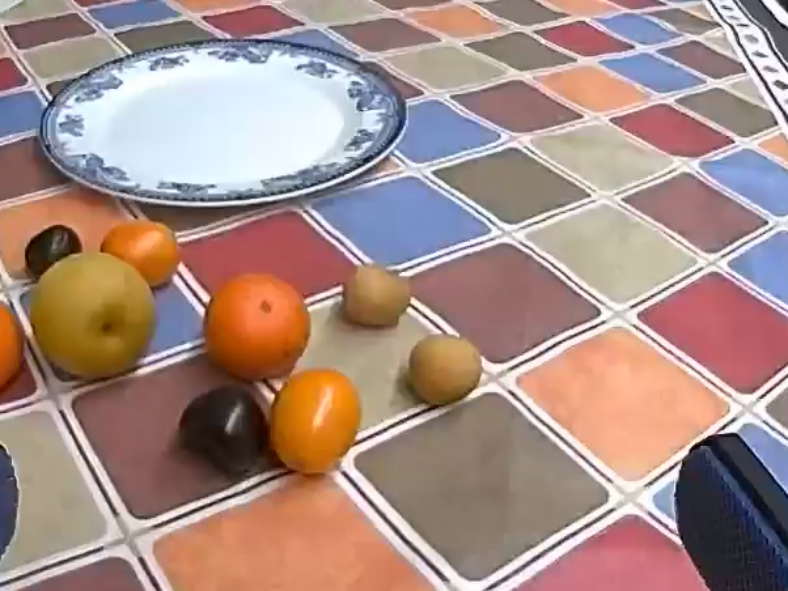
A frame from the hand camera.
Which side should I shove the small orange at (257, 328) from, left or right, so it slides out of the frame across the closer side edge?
right
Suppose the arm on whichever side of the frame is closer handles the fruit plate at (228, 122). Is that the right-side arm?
no
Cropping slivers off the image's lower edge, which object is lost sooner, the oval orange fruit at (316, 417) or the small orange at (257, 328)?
the oval orange fruit
